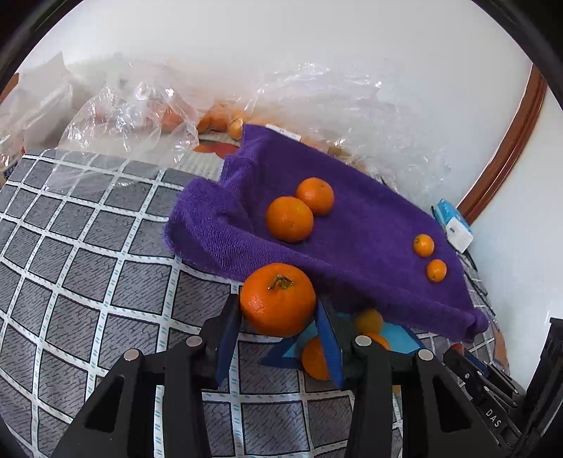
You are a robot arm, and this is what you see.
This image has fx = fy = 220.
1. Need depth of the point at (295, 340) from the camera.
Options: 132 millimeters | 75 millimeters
132 millimeters
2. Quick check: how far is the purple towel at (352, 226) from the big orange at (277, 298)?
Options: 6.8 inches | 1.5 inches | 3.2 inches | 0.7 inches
6.8 inches
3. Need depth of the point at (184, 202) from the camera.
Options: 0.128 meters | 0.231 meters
0.128 meters
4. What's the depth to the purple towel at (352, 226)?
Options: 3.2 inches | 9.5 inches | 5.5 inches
9.5 inches
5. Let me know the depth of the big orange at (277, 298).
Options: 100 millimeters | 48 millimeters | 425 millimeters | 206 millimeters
100 millimeters
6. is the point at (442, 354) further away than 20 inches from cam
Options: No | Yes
No
